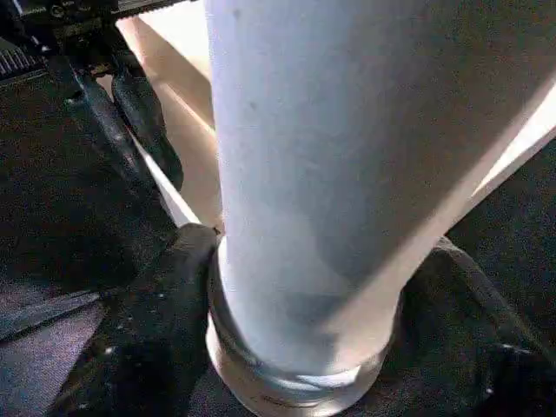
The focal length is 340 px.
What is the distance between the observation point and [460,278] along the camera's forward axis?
0.257ft

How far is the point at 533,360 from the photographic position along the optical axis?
0.062 metres

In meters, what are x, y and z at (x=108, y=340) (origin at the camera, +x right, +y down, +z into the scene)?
(-0.032, 0.025, 0.065)

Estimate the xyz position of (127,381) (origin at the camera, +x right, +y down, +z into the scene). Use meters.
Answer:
(-0.027, 0.031, 0.062)

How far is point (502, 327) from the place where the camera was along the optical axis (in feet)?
0.218

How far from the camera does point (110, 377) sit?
61 millimetres

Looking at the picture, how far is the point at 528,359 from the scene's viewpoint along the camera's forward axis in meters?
0.062

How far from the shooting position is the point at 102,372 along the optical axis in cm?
6.1

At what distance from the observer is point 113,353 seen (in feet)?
0.207

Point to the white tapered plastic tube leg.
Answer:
(348,174)

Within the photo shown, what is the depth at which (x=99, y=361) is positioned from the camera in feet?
0.203
